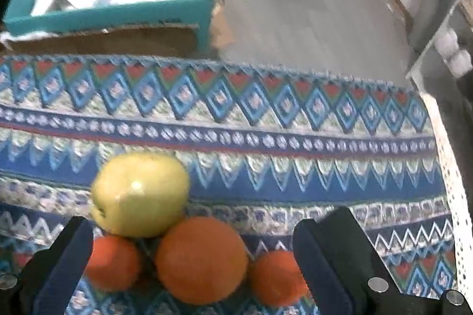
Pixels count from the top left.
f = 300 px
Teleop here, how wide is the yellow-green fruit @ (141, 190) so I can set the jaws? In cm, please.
7.1
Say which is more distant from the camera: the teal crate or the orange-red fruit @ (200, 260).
teal crate
